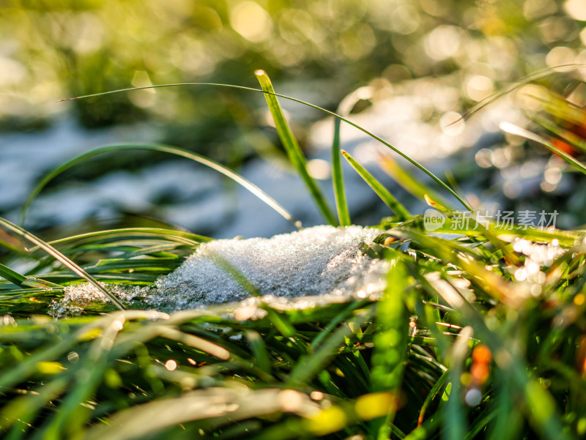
If I'm looking through this camera, how far away is the curved grass blade at <305, 103> in cm? No need to be exact.
19 cm
